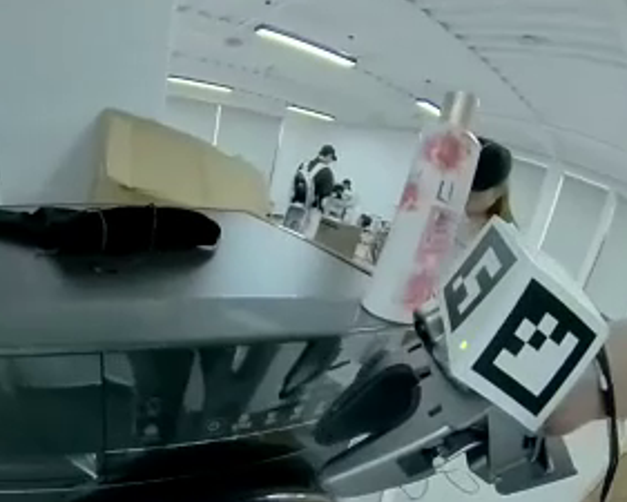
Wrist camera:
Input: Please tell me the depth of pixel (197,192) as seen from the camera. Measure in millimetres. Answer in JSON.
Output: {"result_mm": 964}
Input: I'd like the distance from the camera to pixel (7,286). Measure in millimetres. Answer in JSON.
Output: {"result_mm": 197}
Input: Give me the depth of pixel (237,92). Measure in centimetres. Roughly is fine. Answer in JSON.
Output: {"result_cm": 588}
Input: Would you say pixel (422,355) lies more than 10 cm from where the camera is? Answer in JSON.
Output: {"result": true}
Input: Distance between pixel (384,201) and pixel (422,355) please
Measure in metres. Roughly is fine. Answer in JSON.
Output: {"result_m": 6.15}
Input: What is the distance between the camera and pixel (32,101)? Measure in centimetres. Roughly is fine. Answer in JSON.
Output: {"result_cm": 103}
